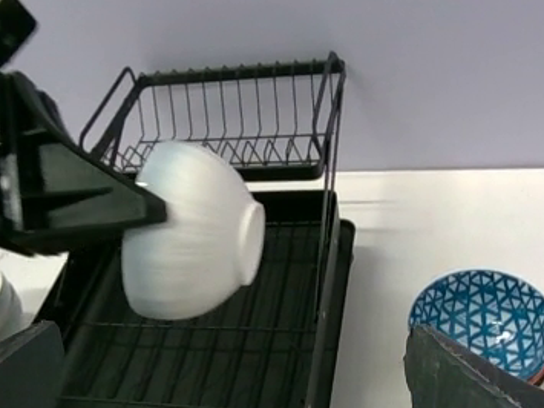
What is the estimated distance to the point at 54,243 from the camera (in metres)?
0.34

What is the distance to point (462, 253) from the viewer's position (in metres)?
0.68

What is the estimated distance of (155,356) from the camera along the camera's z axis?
61.3cm

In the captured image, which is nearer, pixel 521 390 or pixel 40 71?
pixel 521 390

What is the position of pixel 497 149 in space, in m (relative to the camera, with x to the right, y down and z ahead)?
(0.274, -0.065, 0.757)

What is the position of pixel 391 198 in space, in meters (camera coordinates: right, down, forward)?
(0.148, -0.005, 0.765)

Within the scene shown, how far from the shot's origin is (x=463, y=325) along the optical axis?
55.0 centimetres

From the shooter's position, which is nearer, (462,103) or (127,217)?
(127,217)

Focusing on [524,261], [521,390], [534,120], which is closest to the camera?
[521,390]

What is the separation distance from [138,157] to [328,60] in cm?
27.1

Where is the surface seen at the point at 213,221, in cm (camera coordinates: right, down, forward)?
(-3.5, 1.1, 35.9)

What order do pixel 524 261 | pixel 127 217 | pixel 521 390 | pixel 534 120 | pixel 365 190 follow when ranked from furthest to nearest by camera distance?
pixel 365 190, pixel 534 120, pixel 524 261, pixel 127 217, pixel 521 390

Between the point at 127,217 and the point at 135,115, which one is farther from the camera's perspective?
the point at 135,115

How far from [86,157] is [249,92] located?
43.9 cm

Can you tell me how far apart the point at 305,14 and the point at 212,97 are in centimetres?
15.9

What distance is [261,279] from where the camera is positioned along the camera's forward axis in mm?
663

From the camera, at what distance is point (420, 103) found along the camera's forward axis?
736mm

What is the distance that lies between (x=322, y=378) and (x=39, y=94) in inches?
12.82

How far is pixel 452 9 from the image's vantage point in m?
0.66

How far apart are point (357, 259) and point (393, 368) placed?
0.500ft

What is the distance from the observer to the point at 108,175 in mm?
345

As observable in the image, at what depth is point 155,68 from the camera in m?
0.78

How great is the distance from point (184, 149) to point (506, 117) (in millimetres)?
484
